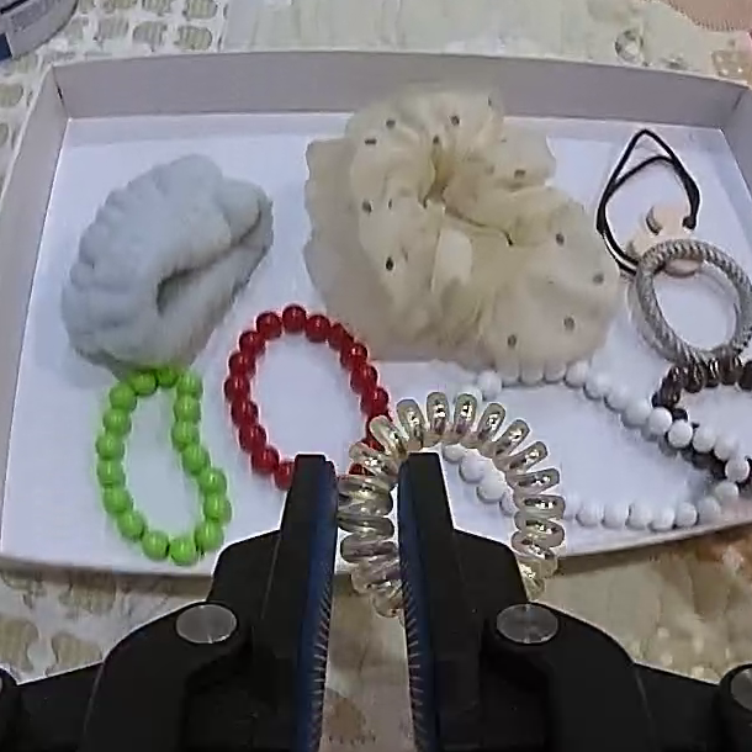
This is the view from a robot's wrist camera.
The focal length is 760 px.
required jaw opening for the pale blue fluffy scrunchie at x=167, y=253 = 5.7 cm
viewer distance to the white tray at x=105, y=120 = 32.9 cm
